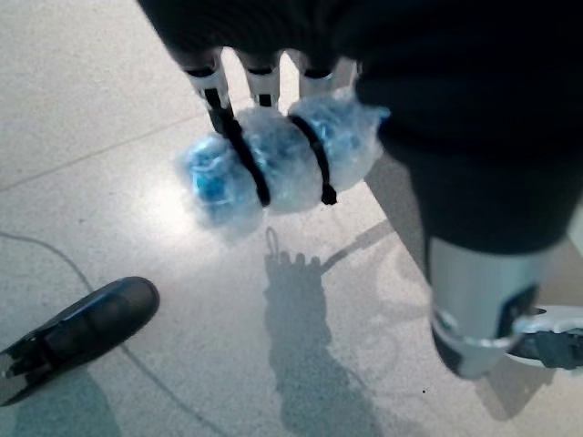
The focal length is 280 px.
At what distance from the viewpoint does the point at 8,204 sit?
0.357 metres

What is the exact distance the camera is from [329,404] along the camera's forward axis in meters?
0.390

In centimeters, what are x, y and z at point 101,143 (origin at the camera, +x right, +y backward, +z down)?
(-27.0, -39.5, -12.5)

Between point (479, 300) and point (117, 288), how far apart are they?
1.226 ft

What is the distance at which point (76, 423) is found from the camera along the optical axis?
13.05 inches

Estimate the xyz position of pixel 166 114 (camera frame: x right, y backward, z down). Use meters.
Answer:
(-0.193, -0.422, -0.177)

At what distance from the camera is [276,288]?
16.00 inches

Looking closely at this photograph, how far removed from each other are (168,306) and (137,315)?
0.037 meters

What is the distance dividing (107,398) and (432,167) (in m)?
0.429

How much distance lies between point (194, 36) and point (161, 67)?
1.449 feet

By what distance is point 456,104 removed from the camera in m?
0.075

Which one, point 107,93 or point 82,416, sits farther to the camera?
point 107,93

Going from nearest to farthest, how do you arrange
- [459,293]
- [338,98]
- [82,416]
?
[459,293] < [338,98] < [82,416]

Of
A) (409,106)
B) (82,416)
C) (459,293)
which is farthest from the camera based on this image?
(82,416)

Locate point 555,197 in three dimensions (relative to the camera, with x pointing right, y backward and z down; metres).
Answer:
(0.078, -0.086, -0.011)

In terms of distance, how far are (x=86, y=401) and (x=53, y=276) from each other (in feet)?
0.515

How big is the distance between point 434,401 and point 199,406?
13.03 inches

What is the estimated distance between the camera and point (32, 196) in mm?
365

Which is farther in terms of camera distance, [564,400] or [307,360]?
[564,400]

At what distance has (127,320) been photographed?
33.9 cm

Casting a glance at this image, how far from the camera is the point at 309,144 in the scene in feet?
0.545

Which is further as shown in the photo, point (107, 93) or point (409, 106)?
point (107, 93)

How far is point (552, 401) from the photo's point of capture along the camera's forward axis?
46.0 cm
